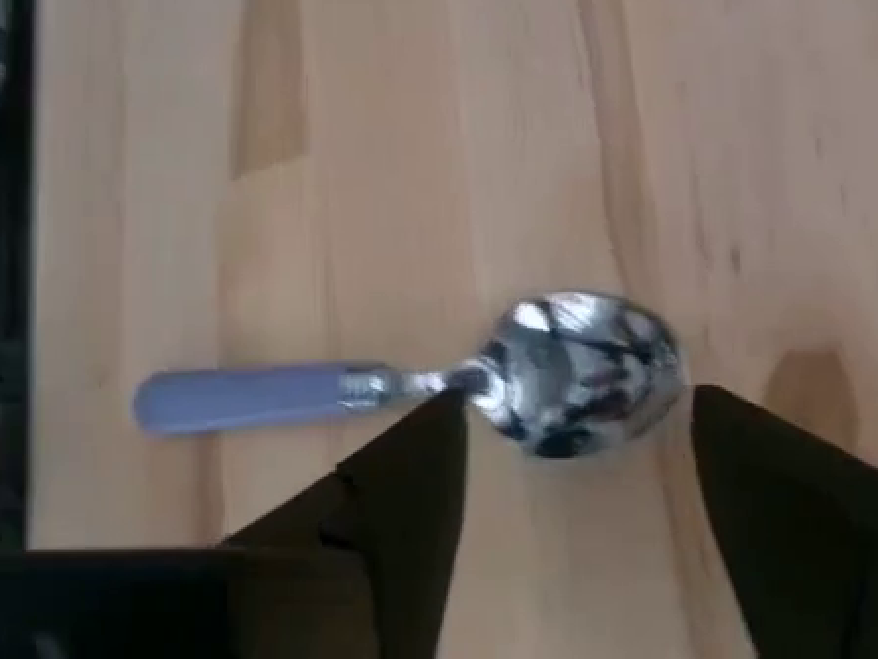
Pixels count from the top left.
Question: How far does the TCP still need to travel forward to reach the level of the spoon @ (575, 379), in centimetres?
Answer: 1.8cm

